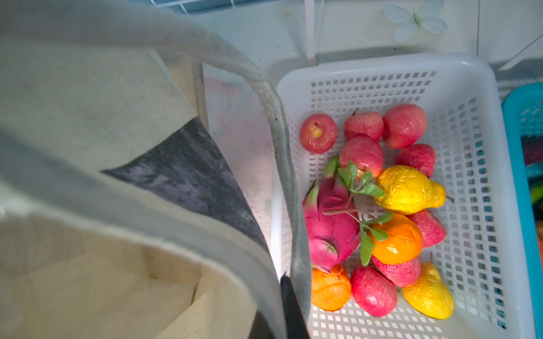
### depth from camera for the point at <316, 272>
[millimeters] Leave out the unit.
270

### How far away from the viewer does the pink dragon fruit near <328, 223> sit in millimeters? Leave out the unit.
240

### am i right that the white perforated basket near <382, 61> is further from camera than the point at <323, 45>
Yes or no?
no

